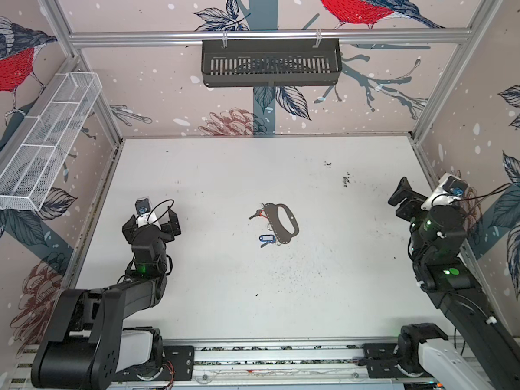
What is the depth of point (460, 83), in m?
1.031
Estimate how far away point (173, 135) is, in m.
1.302
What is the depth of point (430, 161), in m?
1.207
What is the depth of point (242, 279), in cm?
88.7
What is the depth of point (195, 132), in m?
1.291
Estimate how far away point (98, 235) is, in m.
0.997
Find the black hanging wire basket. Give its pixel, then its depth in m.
(249, 63), 1.107 m
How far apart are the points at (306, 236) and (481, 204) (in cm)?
51.6
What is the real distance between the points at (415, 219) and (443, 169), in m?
0.557
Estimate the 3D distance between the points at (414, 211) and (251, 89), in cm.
68.6
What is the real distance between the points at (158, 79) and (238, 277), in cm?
71.9
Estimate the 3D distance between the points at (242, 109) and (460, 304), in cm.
90.9
